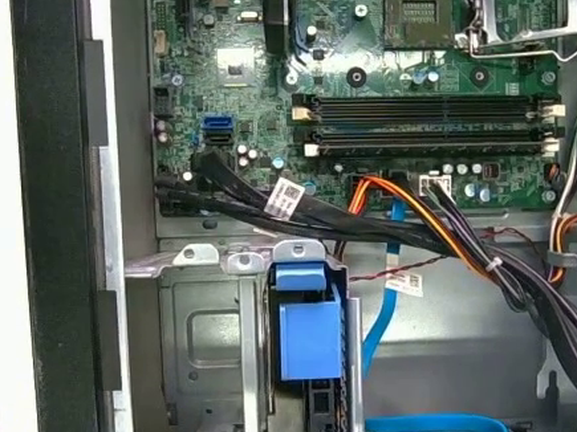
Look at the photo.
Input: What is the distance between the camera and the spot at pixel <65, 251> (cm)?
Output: 15.9 cm.
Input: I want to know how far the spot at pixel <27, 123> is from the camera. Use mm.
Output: 159 mm.
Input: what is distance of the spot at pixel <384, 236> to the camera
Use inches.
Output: 10.5 in.
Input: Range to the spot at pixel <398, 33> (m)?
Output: 0.321 m.
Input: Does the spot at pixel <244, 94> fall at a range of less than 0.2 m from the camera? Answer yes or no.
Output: No.
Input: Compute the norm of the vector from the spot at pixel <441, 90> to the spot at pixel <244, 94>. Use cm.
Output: 11.8 cm.
